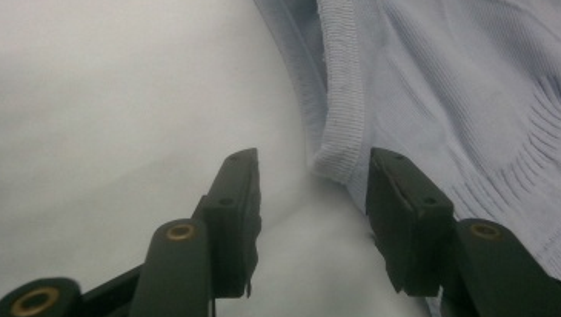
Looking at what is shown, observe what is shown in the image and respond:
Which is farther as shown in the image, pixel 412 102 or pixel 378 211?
pixel 412 102

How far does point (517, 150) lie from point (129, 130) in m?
0.19

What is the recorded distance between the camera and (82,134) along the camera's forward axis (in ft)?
0.45

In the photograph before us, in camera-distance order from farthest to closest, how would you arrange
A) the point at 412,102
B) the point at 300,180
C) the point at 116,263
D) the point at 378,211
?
the point at 412,102 > the point at 300,180 > the point at 116,263 > the point at 378,211

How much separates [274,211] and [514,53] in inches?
6.76

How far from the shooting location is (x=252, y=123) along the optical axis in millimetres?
151

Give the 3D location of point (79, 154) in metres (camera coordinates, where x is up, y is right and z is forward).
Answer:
(0.002, -0.081, 0.134)

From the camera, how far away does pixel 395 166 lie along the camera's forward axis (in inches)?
3.51

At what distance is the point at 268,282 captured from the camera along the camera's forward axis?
0.409 ft

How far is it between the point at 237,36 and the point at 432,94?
10.4 centimetres

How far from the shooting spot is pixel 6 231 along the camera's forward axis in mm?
119

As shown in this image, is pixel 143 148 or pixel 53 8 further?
pixel 53 8

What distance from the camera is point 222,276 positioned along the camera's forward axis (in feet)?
0.24

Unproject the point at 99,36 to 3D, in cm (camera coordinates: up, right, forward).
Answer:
(5.8, -8.6, 15.8)

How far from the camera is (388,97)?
0.528 feet

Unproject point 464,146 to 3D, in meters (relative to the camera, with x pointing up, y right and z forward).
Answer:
(0.006, 0.090, 0.162)

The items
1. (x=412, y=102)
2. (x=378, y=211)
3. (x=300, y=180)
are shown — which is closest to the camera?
(x=378, y=211)

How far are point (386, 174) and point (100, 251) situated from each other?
10.3 centimetres

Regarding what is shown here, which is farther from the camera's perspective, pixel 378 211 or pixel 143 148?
pixel 143 148

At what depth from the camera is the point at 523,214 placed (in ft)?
0.49

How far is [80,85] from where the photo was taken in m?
0.15

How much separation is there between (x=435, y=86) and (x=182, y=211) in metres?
0.14

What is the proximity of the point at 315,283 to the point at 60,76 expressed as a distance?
140 millimetres
